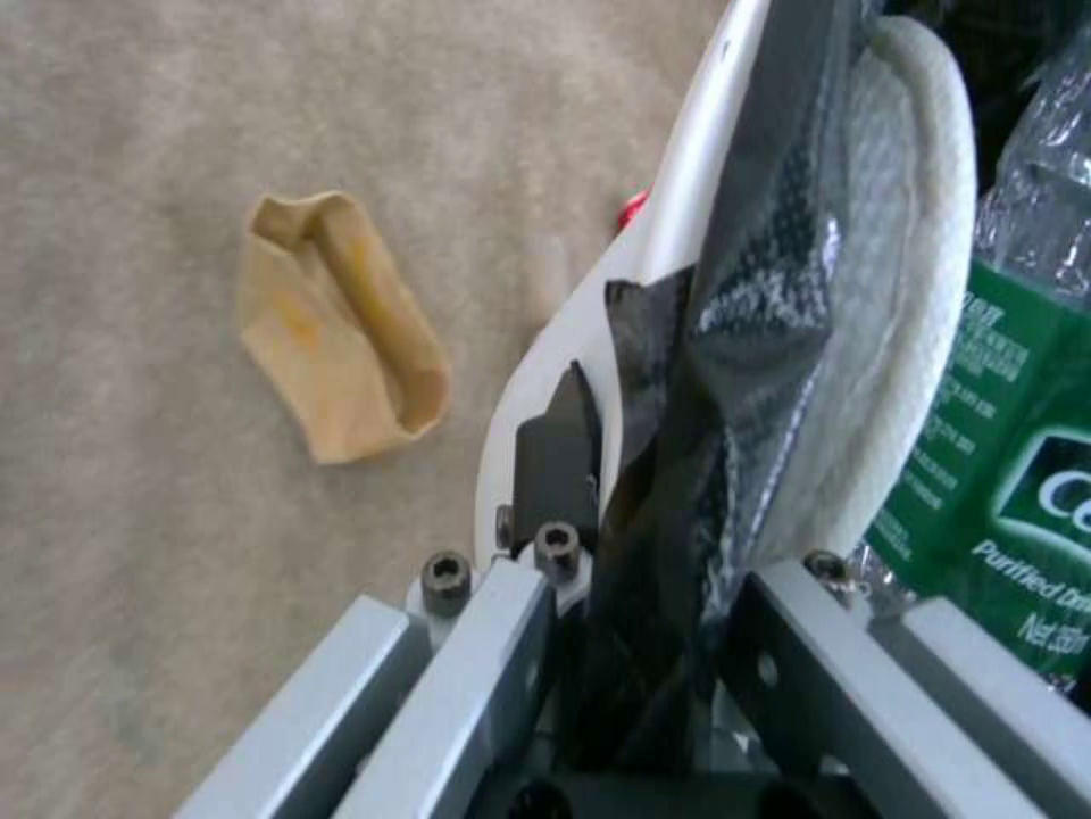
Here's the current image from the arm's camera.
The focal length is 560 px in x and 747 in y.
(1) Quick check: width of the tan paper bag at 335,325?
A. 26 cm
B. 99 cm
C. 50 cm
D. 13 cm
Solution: D.
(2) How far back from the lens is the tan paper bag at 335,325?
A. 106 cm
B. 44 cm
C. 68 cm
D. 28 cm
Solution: B.
